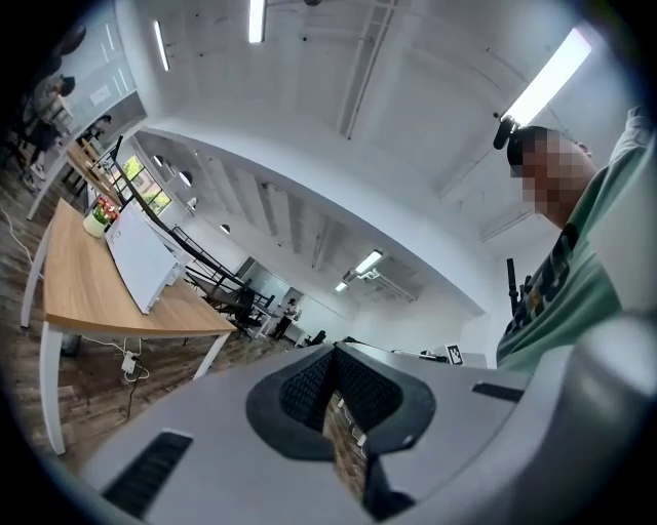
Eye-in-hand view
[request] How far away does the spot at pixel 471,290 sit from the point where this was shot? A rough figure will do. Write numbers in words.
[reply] One hundred forty-three centimetres
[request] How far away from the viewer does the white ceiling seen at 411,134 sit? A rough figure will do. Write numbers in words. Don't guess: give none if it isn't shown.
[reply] One hundred fifty-one centimetres
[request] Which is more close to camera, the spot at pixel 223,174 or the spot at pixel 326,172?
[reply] The spot at pixel 326,172
